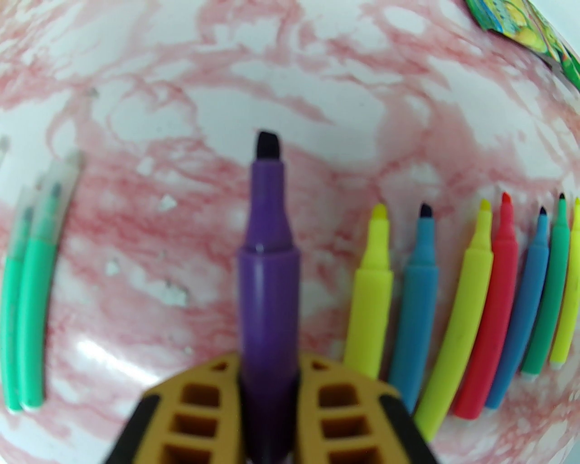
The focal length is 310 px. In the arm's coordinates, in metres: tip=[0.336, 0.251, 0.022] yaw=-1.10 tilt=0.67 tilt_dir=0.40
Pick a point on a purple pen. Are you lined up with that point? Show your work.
Purple pen: at (268, 257)
Going straight down, the gripper lands at: (278, 369)
Error right in the image ≈ -0.004 m
Error up in the image ≈ 0.036 m
Image right, in the arm's axes = (cos(yaw), sin(yaw)) = (cos(-1.10), sin(-1.10)) = (0.454, -0.891)
Image up, in the arm's axes = (-sin(yaw), cos(yaw)) = (0.891, 0.454)
Move = error right × image right + error up × image up = -0.004 × (0.454, -0.891) + 0.036 × (0.891, 0.454) = (0.030, 0.020) m
New position = tip + move = (0.336, 0.251) + (0.030, 0.020) = (0.366, 0.271) m
Distance to move = √(0.030² + 0.020²) = 0.036 m
Lined up (within 0.02 m)? 0.036 ≥ 0.02, so no
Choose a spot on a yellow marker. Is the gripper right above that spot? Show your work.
Yellow marker: at (442, 387)
Going straight down, the gripper lands at: (278, 369)
Error right in the image ≈ 0.072 m
Error up in the image ≈ -0.023 m
Image right, in the arm's axes = (cos(yaw), sin(yaw)) = (cos(-1.10), sin(-1.10)) = (0.454, -0.891)
Image up, in the arm's axes = (-sin(yaw), cos(yaw)) = (0.891, 0.454)
Move = error right × image right + error up × image up = 0.072 × (0.454, -0.891) + (-0.023) × (0.891, 0.454) = (0.012, -0.075) m
New position = tip + move = (0.336, 0.251) + (0.012, -0.075) = (0.348, 0.176) m
Distance to move = √(0.012² + (-0.075)²) = 0.076 m
Lined up (within 0.02 m)? 0.076 ≥ 0.02, so no
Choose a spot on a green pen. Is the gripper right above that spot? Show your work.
Green pen: at (59, 182)
Going straight down, the gripper lands at: (278, 369)
Error right in the image ≈ -0.098 m
Error up in the image ≈ 0.069 m
Image right, in the arm's axes = (cos(yaw), sin(yaw)) = (cos(-1.10), sin(-1.10)) = (0.454, -0.891)
Image up, in the arm's axes = (-sin(yaw), cos(yaw)) = (0.891, 0.454)
Move = error right × image right + error up × image up = -0.098 × (0.454, -0.891) + 0.069 × (0.891, 0.454) = (0.017, 0.119) m
New position = tip + move = (0.336, 0.251) + (0.017, 0.119) = (0.353, 0.370) m
Distance to move = √(0.017² + 0.119²) = 0.120 m
Lined up (within 0.02 m)? 0.120 ≥ 0.02, so no
